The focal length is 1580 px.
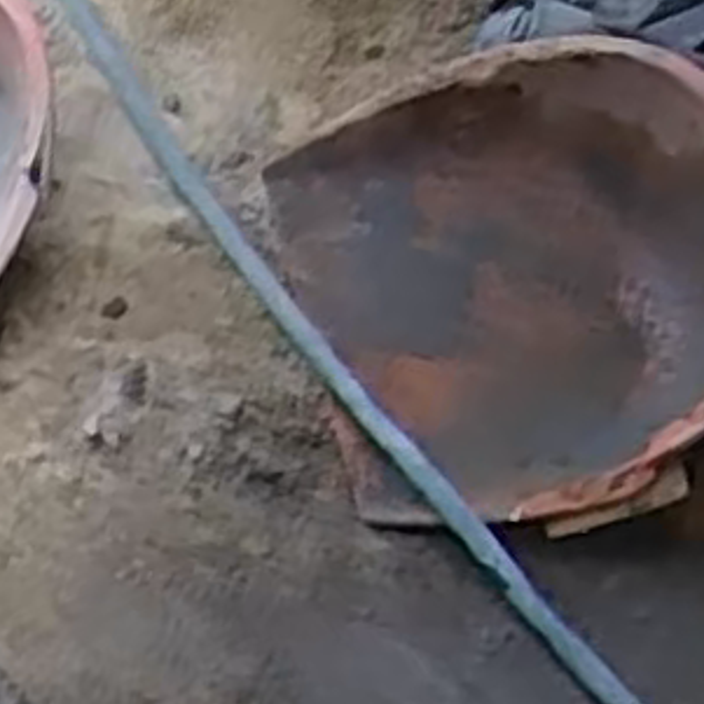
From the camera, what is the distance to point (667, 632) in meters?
1.226

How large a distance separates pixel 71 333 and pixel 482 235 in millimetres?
385

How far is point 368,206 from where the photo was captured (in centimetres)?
141.8

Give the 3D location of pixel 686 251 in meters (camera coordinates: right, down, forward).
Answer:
(0.291, -0.087, 1.387)

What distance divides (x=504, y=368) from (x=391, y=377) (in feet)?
0.319

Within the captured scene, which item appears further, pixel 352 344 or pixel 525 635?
pixel 352 344

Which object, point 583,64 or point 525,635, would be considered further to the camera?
point 583,64

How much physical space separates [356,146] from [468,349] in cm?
22.1

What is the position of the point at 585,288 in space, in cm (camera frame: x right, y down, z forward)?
(21.2, -5.6, 144.0)

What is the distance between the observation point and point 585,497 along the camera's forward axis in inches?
48.15

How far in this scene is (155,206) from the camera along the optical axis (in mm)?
1468

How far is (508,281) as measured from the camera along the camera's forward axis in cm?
142.3

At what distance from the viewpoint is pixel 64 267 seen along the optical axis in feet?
4.694

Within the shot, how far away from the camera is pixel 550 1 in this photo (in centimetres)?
154.9

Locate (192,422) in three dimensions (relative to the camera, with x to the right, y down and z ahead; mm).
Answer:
(-131, 58, 1302)

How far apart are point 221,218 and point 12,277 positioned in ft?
0.639

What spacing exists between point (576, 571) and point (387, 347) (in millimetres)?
256

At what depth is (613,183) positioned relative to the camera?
1.402 metres

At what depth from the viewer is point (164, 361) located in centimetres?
134.5

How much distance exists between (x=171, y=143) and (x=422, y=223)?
270mm
